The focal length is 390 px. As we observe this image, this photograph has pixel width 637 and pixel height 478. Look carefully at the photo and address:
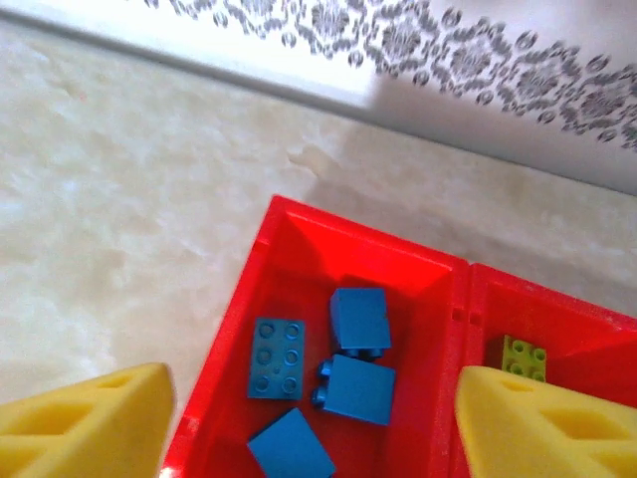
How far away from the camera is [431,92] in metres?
0.350

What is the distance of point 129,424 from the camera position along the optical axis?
0.073 m

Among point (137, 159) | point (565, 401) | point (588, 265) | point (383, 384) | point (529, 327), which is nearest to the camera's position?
point (565, 401)

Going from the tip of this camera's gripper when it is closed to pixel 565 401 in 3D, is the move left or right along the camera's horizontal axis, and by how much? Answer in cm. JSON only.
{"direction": "right", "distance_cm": 4.6}

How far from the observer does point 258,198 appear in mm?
310

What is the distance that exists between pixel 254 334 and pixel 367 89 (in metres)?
0.247

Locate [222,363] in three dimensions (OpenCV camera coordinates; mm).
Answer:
(-41, 55, 177)

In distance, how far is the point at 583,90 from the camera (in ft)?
1.048

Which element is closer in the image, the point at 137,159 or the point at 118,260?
the point at 118,260

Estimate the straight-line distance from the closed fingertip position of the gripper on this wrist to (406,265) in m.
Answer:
0.146

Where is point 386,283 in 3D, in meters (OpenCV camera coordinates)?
(0.048, 0.026, 0.250)

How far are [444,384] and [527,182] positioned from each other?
0.257 m

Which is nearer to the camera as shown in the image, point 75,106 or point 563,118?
point 75,106

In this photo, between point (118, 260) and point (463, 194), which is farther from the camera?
point (463, 194)

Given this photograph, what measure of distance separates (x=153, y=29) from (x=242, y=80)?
0.088 meters

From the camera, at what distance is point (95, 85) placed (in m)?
0.331

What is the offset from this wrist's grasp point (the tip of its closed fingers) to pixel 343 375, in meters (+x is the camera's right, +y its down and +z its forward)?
(0.018, 0.044, 0.135)

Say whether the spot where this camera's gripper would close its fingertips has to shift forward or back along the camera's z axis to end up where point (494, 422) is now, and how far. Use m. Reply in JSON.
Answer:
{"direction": "back", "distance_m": 0.017}

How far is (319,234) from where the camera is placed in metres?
0.222

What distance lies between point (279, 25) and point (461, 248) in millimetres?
239

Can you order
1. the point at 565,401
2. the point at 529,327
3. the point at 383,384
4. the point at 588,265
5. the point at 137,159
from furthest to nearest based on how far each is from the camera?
1. the point at 588,265
2. the point at 137,159
3. the point at 529,327
4. the point at 383,384
5. the point at 565,401

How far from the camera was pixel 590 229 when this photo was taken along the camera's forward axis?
356 millimetres

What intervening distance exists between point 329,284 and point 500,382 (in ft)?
0.639

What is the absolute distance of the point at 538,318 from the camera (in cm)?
23.9

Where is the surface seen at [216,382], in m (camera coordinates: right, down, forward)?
(-0.042, 0.063, 0.174)

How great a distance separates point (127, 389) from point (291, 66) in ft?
1.109

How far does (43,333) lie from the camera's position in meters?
0.242
